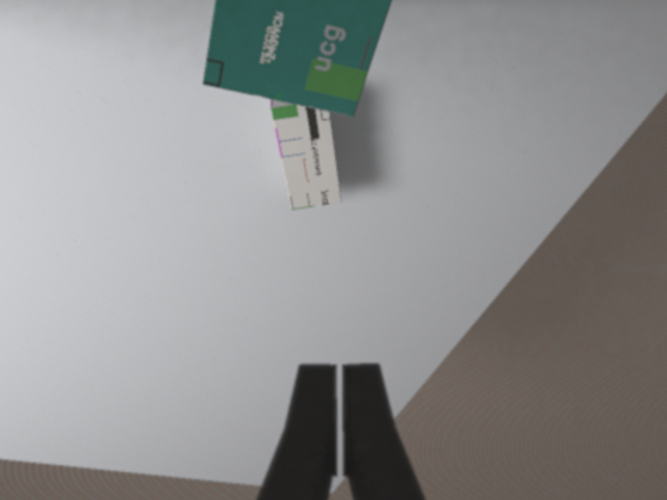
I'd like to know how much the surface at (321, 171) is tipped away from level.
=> 0 degrees.
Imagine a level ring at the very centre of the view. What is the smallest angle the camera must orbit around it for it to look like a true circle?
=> 41 degrees.
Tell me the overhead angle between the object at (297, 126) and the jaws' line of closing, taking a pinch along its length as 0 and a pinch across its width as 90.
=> 84 degrees.
